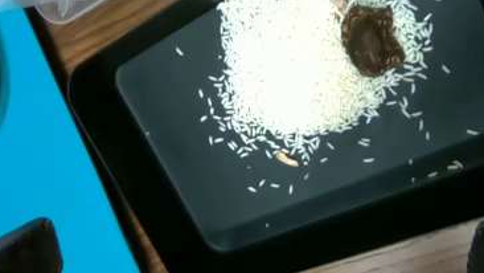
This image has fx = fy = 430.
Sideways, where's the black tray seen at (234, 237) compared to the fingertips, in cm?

It comes to 2.2cm left.

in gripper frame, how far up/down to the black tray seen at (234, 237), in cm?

Go 17.3cm down.

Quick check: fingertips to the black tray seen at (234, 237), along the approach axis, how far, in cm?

About 18.1cm along the axis.

